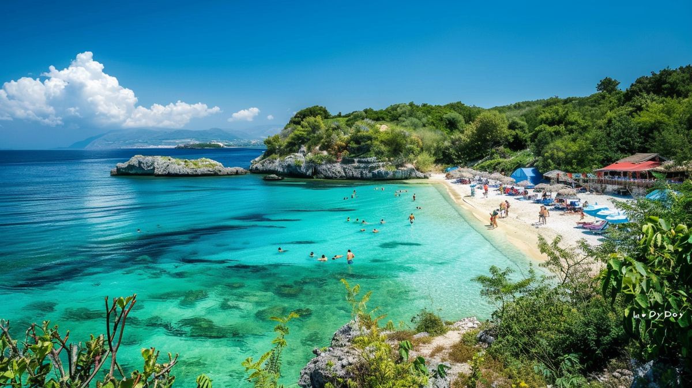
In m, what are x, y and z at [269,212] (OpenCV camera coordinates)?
(-8.44, 2.02, 38.06)

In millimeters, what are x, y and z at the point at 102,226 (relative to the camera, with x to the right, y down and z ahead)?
(-22405, 2977, 32000)

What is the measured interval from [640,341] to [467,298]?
10024 mm

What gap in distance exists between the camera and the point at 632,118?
44.9m

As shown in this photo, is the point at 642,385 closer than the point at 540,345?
Yes

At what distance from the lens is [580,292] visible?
419 inches

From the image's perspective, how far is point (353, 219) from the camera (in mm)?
33125

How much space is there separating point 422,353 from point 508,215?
79.2 ft

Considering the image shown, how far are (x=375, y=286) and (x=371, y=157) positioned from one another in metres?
50.5

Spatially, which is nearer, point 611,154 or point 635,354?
point 635,354

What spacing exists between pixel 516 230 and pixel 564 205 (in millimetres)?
6783

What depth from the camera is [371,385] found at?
6.82 m

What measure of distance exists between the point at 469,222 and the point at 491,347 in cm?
2174

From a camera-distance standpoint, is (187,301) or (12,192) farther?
(12,192)

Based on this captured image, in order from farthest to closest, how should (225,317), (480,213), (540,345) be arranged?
1. (480,213)
2. (225,317)
3. (540,345)

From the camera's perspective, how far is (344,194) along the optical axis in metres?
49.2

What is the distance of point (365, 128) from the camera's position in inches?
2864

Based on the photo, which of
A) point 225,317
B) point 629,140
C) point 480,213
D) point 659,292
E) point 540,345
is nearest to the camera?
point 659,292

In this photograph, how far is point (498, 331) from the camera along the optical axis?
32.1 feet

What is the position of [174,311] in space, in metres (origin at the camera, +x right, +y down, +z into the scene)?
(-7.57, 5.17, 15.33)

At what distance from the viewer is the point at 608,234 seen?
11.4m

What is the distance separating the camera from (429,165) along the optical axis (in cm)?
6731

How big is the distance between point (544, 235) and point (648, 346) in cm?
2027
